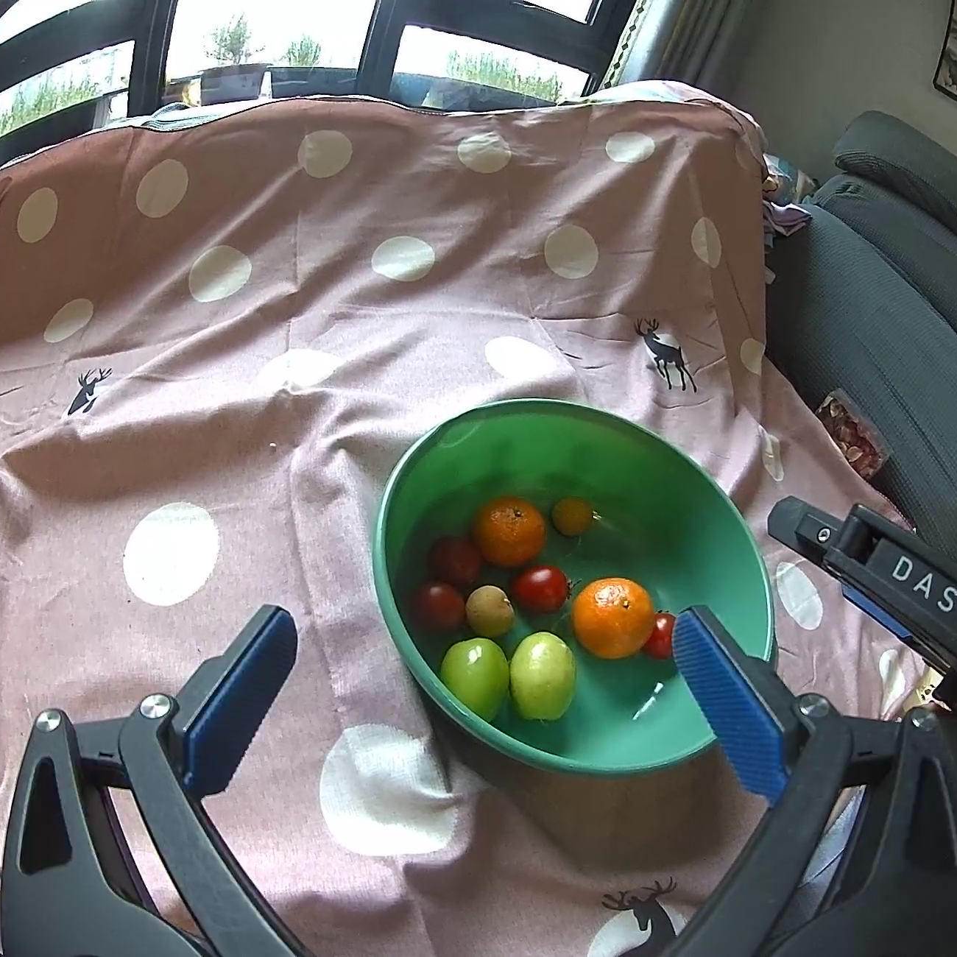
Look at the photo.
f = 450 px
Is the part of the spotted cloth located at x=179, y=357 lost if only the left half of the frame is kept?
no
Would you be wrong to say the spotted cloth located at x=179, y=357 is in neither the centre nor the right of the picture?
no
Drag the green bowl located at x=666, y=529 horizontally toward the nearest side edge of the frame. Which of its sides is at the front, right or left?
right
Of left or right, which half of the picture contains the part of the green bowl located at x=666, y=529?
right
